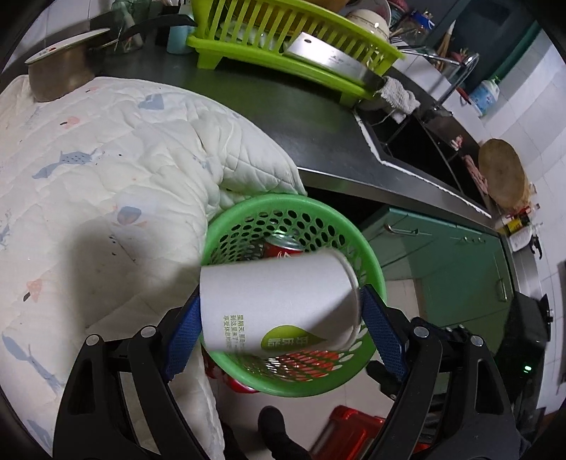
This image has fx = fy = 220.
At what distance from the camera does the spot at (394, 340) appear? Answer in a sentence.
From the viewpoint of this photo, the spot at (394, 340) is 6.7cm away.
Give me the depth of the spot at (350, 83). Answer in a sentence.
The distance from the camera to the spot at (350, 83) is 33.5cm.
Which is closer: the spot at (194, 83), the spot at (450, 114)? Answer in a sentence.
When the spot at (194, 83) and the spot at (450, 114) are compared by distance to the camera, the closer is the spot at (194, 83).
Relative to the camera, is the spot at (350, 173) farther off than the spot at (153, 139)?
Yep.
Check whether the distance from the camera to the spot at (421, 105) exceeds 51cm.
Yep.
